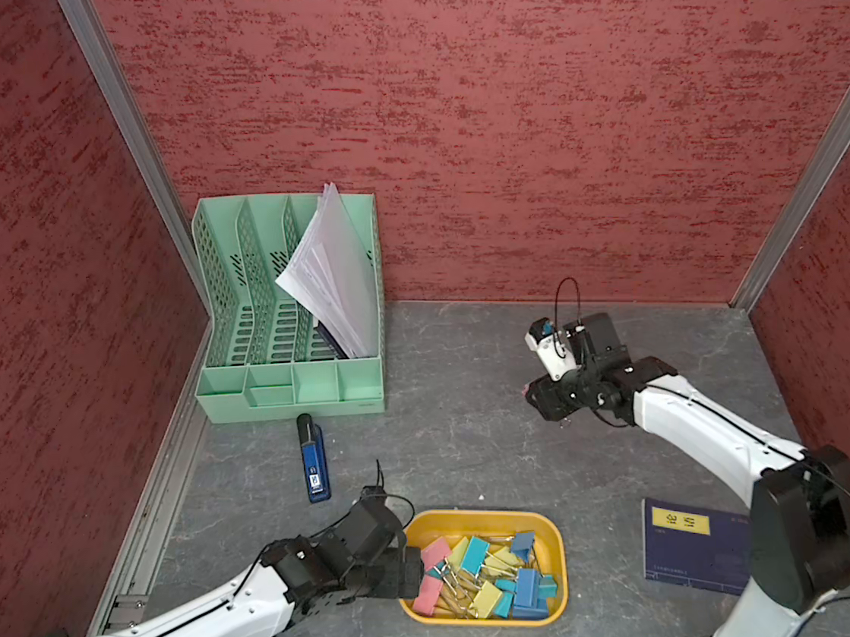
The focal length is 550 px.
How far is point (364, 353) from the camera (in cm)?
107.5
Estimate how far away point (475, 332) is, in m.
1.19
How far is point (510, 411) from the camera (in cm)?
105.8
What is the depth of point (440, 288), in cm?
124.5
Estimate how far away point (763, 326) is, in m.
1.21
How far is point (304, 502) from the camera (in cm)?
93.8
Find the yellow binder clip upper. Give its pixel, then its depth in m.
(484, 602), 0.804 m
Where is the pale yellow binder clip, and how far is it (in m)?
(500, 563), 0.847 m
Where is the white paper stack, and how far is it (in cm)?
(332, 271), 95.6 cm
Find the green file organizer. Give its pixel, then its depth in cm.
(260, 338), 111.1 cm
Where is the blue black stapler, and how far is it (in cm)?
(312, 440), 97.8 cm
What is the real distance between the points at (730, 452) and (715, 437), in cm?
2.3
